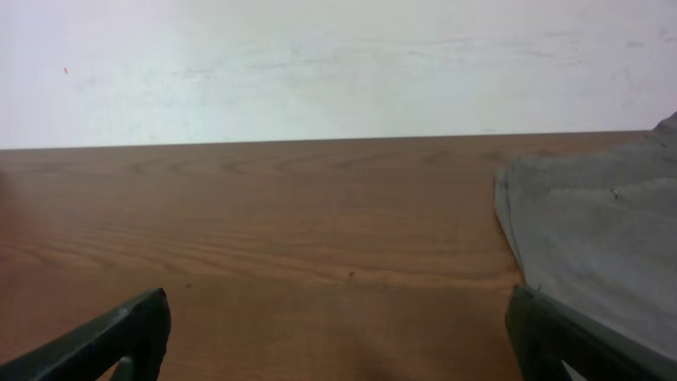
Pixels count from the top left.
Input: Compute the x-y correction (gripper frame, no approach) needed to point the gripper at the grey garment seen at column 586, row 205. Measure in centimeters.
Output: right: 27.6 centimeters; down: 10.2 centimeters
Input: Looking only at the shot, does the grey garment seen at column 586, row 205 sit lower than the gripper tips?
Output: no
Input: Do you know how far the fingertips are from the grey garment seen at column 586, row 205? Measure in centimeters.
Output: around 39.6 centimeters
